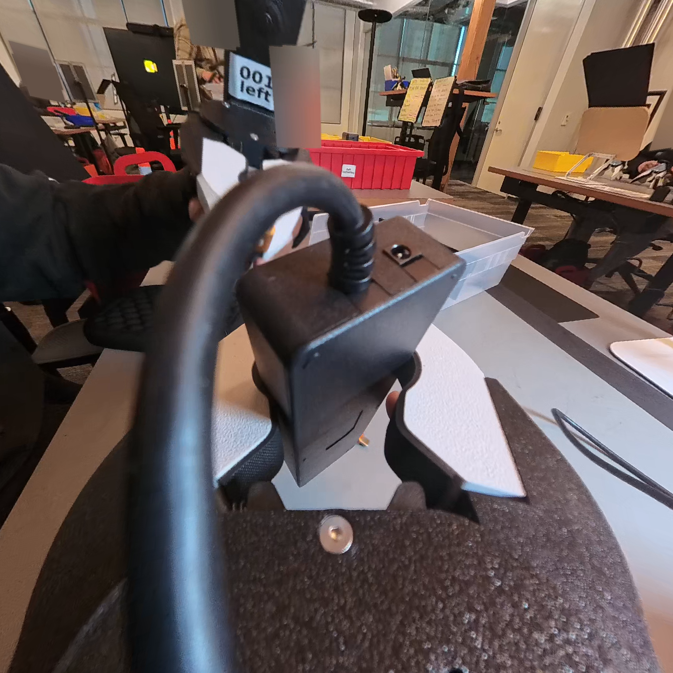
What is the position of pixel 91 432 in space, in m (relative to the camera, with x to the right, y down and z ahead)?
(-0.211, 0.082, 0.243)

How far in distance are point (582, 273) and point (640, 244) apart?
32.6 centimetres

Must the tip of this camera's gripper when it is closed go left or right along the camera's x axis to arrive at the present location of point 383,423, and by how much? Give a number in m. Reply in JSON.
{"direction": "right", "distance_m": 0.045}

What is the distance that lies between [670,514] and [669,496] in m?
0.02

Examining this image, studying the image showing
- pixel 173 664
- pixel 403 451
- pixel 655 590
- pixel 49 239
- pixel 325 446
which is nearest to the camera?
pixel 173 664

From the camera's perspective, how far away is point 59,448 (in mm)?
230

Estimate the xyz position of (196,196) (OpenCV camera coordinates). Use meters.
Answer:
(-0.144, -0.145, 0.292)

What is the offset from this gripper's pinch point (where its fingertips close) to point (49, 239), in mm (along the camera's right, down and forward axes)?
(-318, -99, 170)

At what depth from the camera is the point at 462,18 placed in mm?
4773

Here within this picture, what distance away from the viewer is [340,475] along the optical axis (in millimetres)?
226

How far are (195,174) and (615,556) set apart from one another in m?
0.22

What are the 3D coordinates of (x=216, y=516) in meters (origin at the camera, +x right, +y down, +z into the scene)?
(-0.017, 0.025, 0.039)

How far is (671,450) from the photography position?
0.26 meters

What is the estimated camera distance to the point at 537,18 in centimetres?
391.8

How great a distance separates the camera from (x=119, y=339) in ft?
1.04

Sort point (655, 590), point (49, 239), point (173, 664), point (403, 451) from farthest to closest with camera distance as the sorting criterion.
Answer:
1. point (49, 239)
2. point (655, 590)
3. point (403, 451)
4. point (173, 664)

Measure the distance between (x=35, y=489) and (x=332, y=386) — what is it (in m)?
0.28

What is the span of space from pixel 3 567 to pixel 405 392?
10.52 inches

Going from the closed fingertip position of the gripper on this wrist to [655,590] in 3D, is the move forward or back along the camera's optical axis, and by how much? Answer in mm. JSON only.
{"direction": "forward", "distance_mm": 35}

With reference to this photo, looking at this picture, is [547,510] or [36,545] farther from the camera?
[36,545]

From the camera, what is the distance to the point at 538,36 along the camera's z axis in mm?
3930

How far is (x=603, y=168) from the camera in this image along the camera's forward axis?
1763 mm

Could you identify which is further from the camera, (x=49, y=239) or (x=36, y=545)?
(x=49, y=239)

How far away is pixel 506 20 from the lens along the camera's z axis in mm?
4277

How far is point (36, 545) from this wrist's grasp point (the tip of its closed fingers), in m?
0.24

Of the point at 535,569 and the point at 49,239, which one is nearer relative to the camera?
the point at 535,569

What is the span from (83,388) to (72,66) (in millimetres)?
4485
